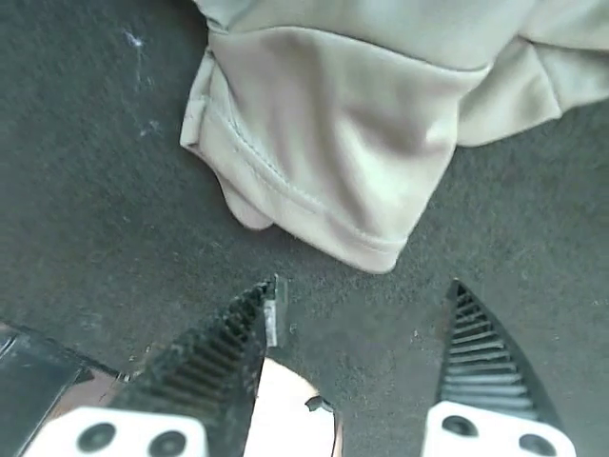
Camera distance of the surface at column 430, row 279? 20 centimetres
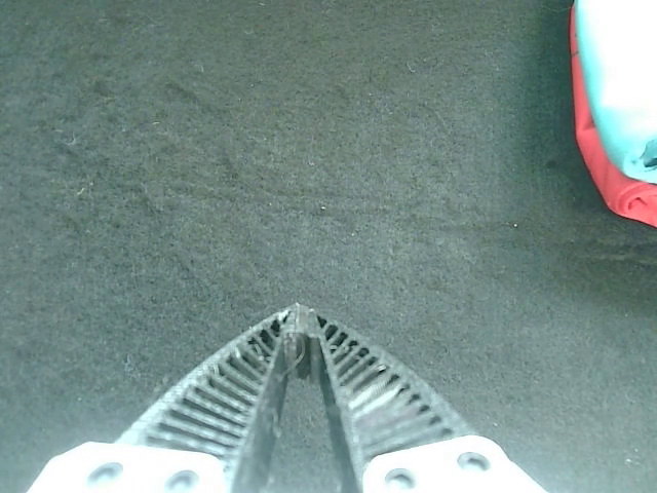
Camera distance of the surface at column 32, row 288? 17 centimetres
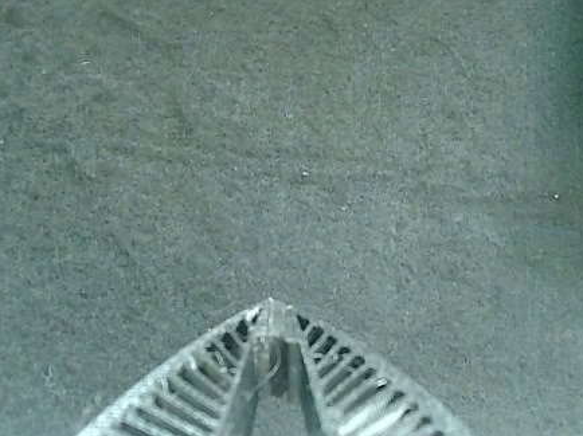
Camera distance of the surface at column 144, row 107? 20 centimetres
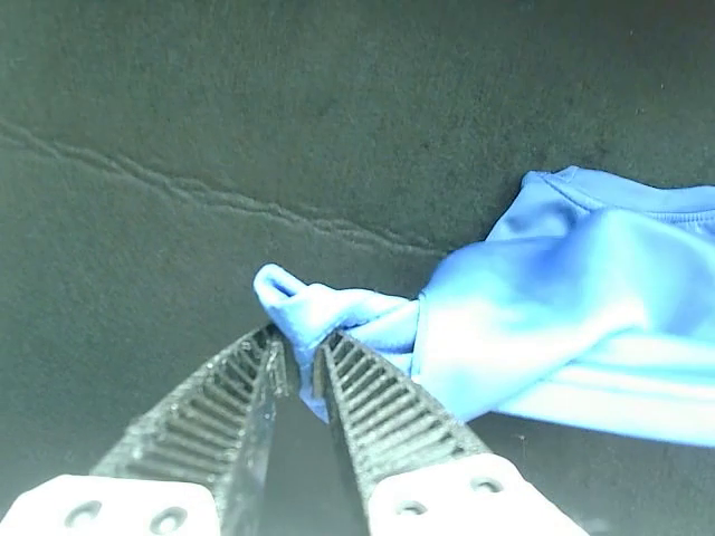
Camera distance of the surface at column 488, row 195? 30 centimetres
